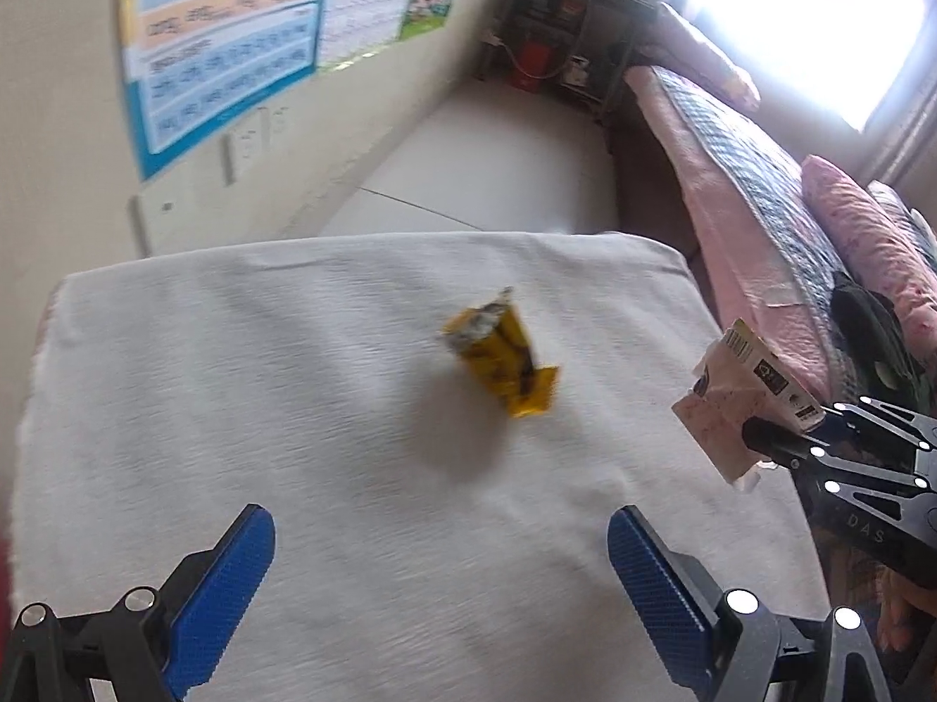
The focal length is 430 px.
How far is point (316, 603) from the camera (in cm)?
16.9
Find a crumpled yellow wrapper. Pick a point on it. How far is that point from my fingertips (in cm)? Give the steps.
Where the fingertips would meet: pixel (441, 506), depth ≈ 13.1 cm
Crumpled yellow wrapper: pixel (502, 360), depth ≈ 23.2 cm
Forward = object depth - fingertip depth = 23.2 - 13.1 = 10.1 cm
Right of the fingertips ≈ 3.2 cm
Down from the fingertips ≈ -5.3 cm
Distance = √(forward² + right² + down²) = √(10.1² + 3.2² + (-5.3)²) = 11.8 cm
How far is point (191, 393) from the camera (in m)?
0.201
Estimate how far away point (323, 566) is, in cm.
17.8
